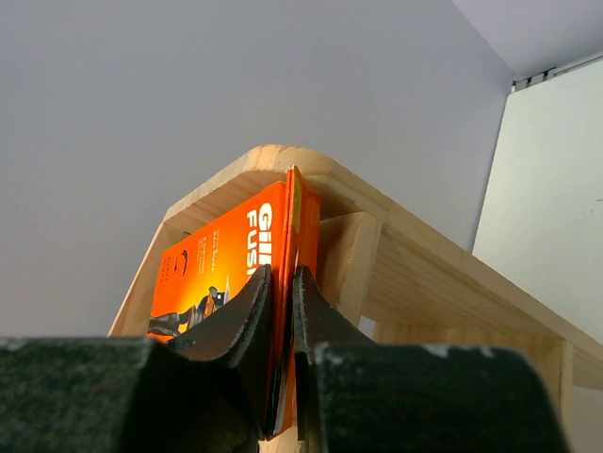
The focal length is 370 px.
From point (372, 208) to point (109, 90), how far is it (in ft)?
1.06

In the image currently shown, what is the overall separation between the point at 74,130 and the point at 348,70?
0.35 metres

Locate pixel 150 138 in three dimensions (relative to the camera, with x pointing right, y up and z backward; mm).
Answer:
(-155, 96, -384)

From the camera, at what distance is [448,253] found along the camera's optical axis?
20.7cm

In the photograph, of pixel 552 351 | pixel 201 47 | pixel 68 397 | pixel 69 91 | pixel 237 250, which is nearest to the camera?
pixel 68 397

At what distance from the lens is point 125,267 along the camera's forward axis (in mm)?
367

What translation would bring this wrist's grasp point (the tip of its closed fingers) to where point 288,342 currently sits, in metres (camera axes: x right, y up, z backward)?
(0.001, -0.021, 0.022)

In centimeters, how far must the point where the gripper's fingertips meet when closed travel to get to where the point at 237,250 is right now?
3.8

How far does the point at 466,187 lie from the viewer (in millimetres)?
634

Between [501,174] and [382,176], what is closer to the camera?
[382,176]

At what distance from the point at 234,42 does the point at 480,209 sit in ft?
1.59

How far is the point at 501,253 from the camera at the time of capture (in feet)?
1.91

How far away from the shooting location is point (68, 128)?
1.148 feet

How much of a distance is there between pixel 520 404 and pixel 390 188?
0.53 m

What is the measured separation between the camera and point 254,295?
0.355 ft

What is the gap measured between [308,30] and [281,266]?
0.45 metres

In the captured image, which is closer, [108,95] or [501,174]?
[108,95]

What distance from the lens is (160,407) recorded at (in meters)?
0.03

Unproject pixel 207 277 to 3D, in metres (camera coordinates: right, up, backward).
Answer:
(-0.050, -0.026, -0.203)

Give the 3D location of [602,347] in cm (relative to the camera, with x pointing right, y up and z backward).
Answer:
(24.5, -9.5, -29.7)

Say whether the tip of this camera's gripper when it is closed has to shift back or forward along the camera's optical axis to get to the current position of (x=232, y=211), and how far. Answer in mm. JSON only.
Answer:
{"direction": "forward", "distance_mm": 42}

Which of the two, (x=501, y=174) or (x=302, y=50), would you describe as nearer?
(x=302, y=50)

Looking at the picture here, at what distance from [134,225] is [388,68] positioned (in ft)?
1.40

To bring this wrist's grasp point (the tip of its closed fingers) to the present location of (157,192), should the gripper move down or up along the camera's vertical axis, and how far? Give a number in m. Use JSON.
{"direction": "up", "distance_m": 0.057}

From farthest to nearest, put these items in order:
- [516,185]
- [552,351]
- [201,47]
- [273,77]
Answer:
[516,185] → [273,77] → [201,47] → [552,351]

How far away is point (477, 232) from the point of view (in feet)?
2.08

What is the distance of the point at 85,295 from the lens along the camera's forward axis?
34.9 centimetres
